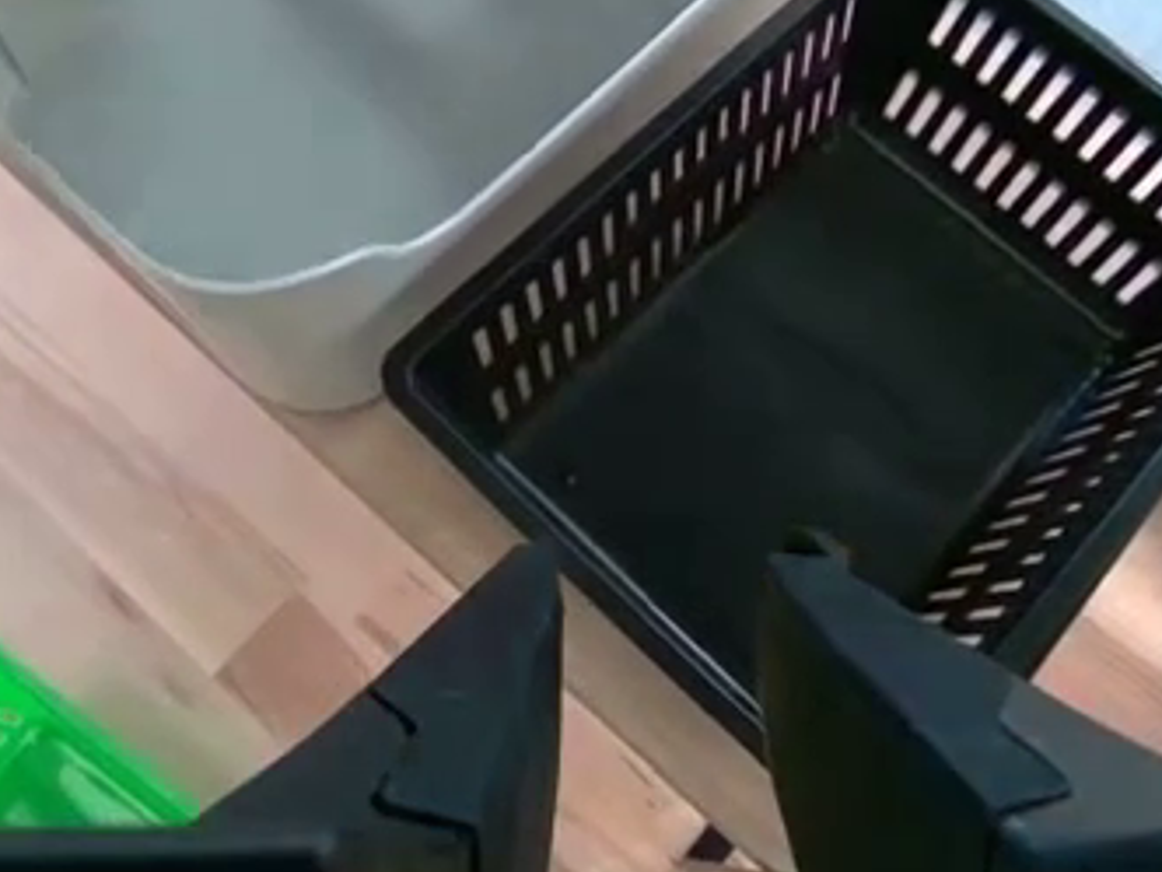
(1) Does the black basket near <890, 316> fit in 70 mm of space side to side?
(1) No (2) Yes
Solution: 1
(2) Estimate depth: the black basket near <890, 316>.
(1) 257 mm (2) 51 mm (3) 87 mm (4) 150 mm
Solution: 1
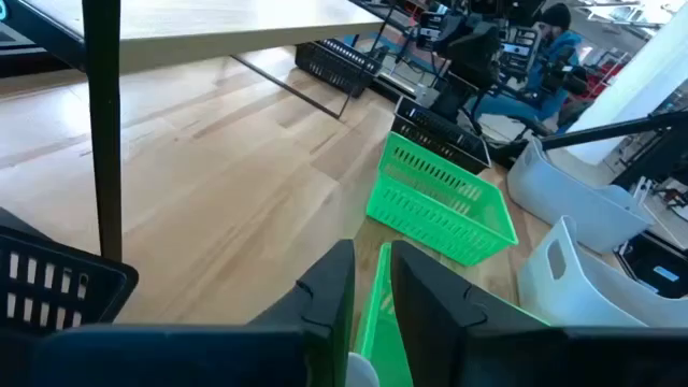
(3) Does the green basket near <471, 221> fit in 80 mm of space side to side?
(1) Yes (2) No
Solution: 2
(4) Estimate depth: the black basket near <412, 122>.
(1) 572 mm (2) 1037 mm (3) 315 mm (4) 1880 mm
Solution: 1
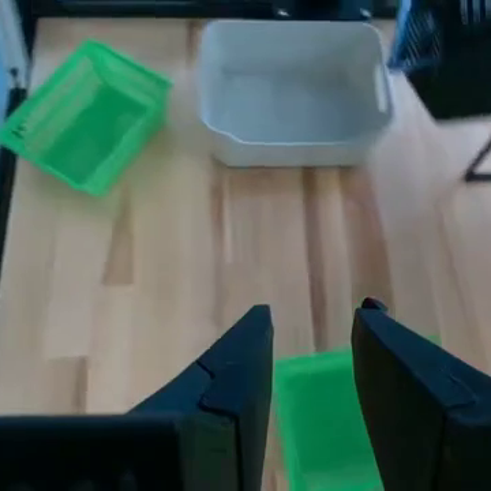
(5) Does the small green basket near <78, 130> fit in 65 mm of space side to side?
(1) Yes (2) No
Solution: 2
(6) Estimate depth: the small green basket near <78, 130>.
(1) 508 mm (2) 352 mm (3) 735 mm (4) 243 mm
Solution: 1
